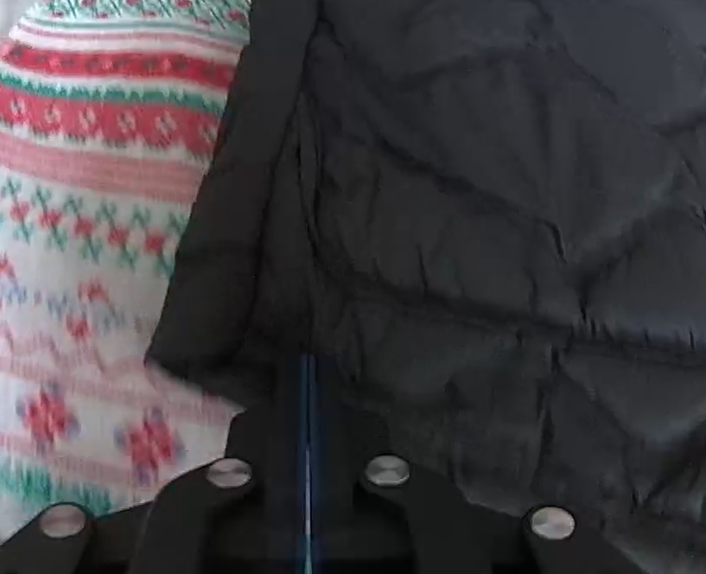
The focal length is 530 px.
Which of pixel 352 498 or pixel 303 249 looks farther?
pixel 303 249

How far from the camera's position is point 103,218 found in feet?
0.464

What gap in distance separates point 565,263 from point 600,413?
4.2 cm

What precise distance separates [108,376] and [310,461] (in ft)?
0.232

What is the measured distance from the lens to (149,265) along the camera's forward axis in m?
0.138

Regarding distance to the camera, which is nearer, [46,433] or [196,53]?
[46,433]

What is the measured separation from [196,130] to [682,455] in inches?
6.88

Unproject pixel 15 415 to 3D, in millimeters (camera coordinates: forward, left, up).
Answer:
(117, 88, -36)

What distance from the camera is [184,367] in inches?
4.98

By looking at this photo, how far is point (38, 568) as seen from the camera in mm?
52

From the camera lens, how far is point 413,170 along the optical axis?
145 millimetres

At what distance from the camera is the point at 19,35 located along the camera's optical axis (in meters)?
0.166

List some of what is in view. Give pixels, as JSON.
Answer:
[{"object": "black jacket", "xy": [586, 142]}]

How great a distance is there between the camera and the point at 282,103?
0.147 metres

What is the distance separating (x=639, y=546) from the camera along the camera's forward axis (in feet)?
0.384

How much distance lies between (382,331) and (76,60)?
145 mm

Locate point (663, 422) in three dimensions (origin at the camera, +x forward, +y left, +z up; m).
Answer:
(0.124, -0.085, -0.038)

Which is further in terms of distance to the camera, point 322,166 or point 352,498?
point 322,166
